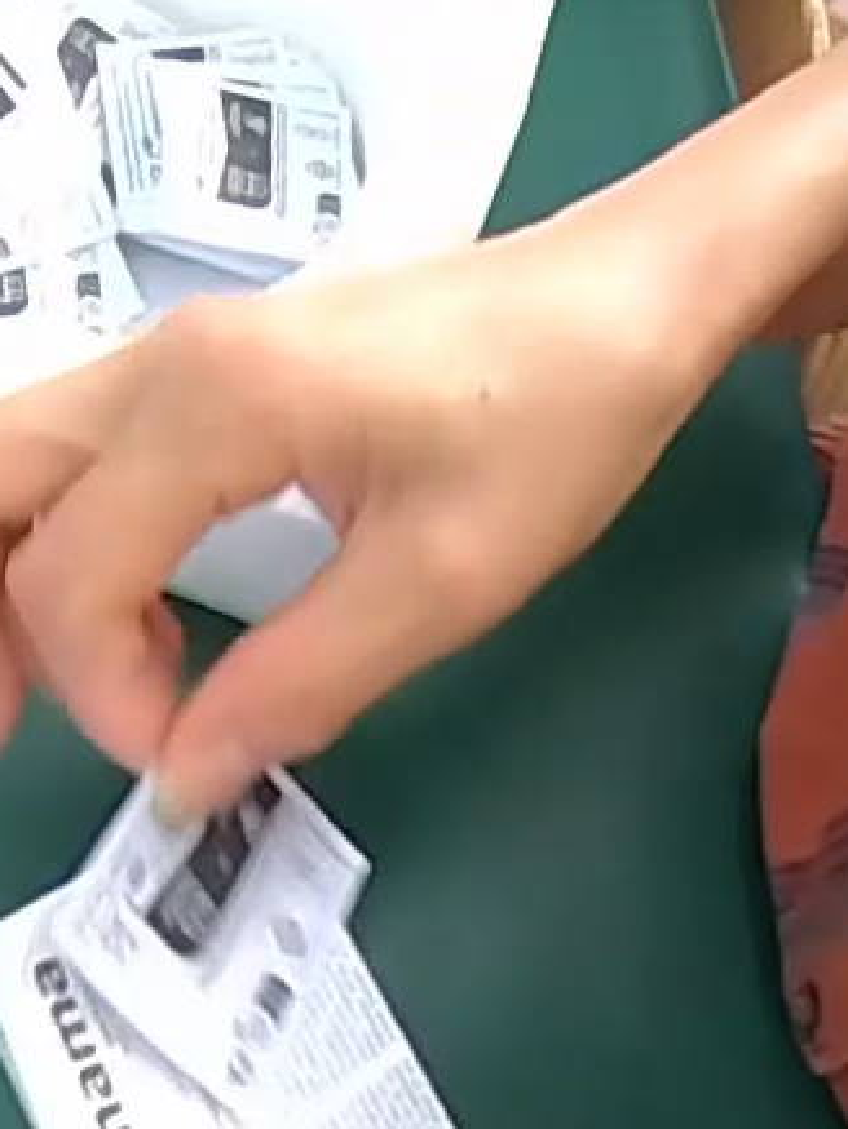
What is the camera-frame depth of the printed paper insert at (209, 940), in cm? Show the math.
Edges: (286, 773), (134, 1035)
True size across the line of sight ≈ 5.1 cm
Size in the image = √((286 - 134)² + (1035 - 773)²) = 303 px
Focal length ≈ 1580 px
Distance = focal length · true size / size in the image = 1580 · 5.1 / 303 = 26.6 cm
